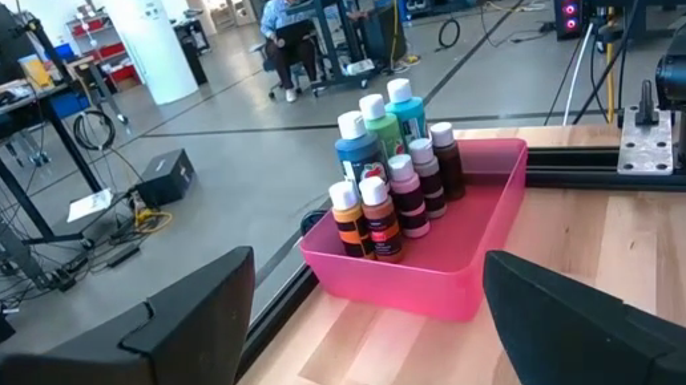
Looking at this photo, what's the depth of the spot at pixel column 512, row 69? I need it in m.
3.46
Tell me the distance from the viewpoint to the spot at pixel column 129, row 263. I need it in m.
2.45
Find the distance between the spot at pixel column 36, row 92 and the camera. I need it in m.
2.49
I need to know: is the spot at pixel column 298, row 287 over 0.8 m from the camera? (yes/no)
No
what is distance of the spot at pixel column 12, row 263 to the camera
I need it in m.
2.56
What's the distance from my viewpoint to the spot at pixel column 158, row 221? I need it in m.
2.84
Give the depth of the spot at pixel column 1, row 52 relative to the camera. I need it in m.
2.40
